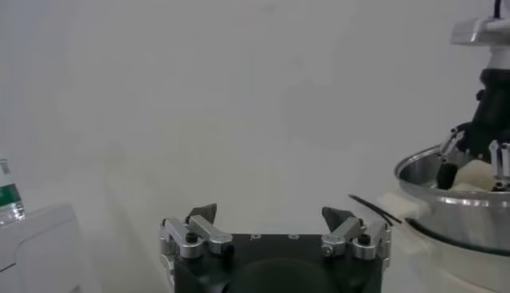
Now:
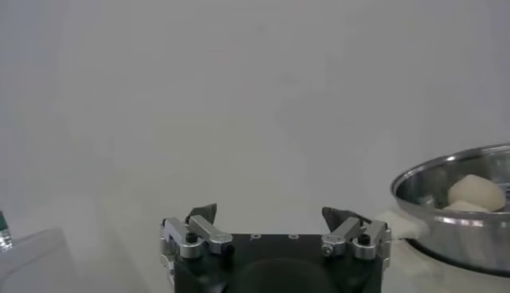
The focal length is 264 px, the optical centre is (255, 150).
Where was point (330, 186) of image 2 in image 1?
[334, 171]
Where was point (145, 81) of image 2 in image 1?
[152, 61]
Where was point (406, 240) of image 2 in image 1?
[407, 220]
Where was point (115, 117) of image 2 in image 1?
[122, 96]
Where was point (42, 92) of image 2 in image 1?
[52, 70]
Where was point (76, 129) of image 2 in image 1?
[85, 108]
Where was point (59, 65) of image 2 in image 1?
[68, 43]
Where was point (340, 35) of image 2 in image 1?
[350, 17]
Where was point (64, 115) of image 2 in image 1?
[73, 94]
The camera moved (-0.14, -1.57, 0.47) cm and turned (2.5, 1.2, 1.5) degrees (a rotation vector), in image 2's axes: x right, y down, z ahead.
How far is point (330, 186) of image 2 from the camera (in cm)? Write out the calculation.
Match in image 1: (334, 171)
Lens distortion: small
Corrected for the turn = (334, 171) rotated by (-2.5, -1.2, -1.5) degrees = (329, 180)
Shift in y = 180 - 186 = -6 px, too small to triangulate
Depth: about 68.5 cm
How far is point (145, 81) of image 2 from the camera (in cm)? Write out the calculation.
Match in image 1: (152, 61)
Lens distortion: small
Corrected for the turn = (152, 61) rotated by (-2.5, -1.2, -1.5) degrees = (145, 76)
Shift in y = 76 - 81 = -5 px, too small to triangulate
Depth: about 70.5 cm
